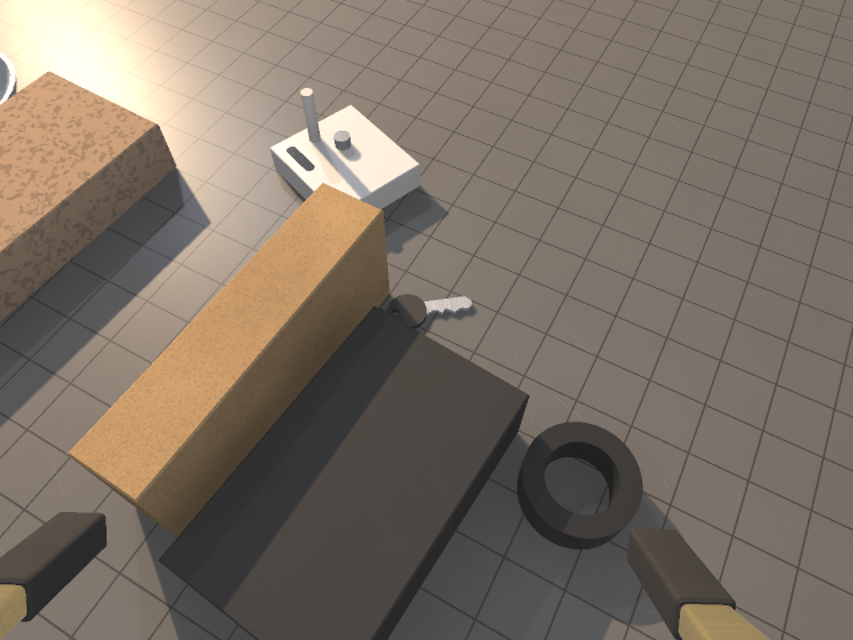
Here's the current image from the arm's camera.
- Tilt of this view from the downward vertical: 32 deg
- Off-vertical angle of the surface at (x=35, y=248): 0 deg
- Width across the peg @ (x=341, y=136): 0.9 cm
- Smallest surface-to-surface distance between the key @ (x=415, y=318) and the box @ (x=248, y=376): 0.5 cm
